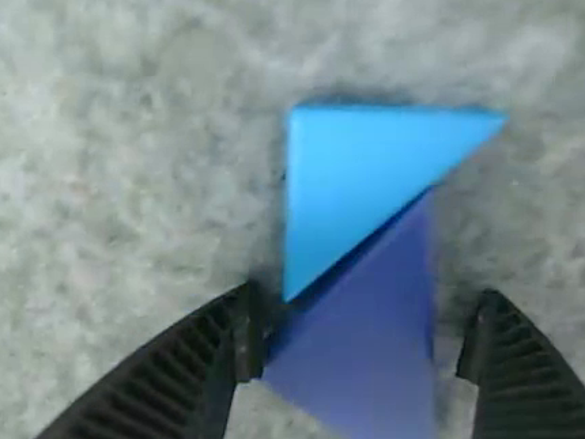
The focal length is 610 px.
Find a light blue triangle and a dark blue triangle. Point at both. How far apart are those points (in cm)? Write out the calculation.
Light blue triangle: pixel (361, 173), depth ≈ 10.2 cm
Dark blue triangle: pixel (368, 358), depth ≈ 11.6 cm
Difference across the image ≈ 3.4 cm
Depth difference = 11.6 - 10.2 = 1.4 cm
Straight-line distance = √(difference across the image² + depth difference²) = √(3.4² + 1.4²) = 3.7 cm
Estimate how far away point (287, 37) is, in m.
0.101
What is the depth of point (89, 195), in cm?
11.0
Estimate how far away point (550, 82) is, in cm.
10.3
